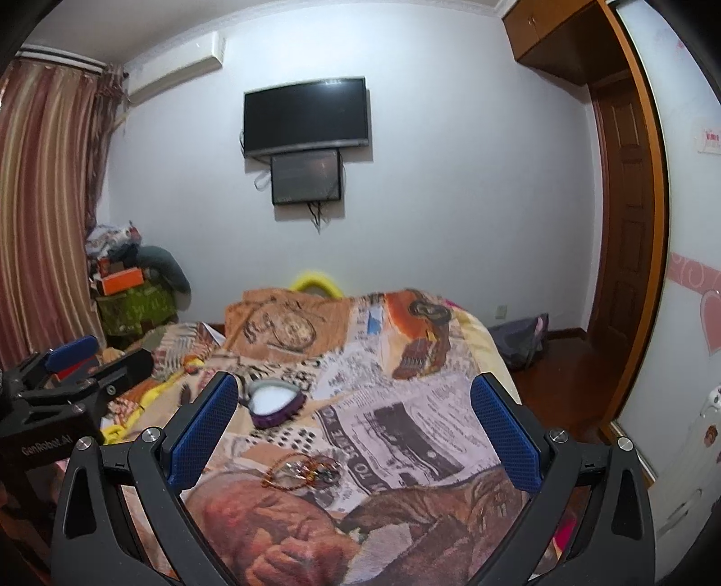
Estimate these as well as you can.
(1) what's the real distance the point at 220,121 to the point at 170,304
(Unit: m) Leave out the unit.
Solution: 1.27
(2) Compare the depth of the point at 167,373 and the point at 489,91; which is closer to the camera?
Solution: point at 167,373
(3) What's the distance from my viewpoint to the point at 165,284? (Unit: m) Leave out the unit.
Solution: 1.57
